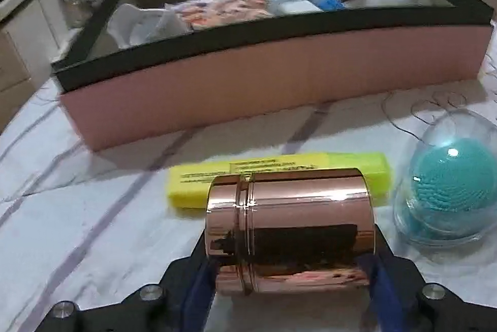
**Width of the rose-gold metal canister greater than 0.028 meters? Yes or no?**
yes

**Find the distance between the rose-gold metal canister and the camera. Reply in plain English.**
Maybe 0.094 meters.

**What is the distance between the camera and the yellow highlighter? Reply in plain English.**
That's 0.136 meters.

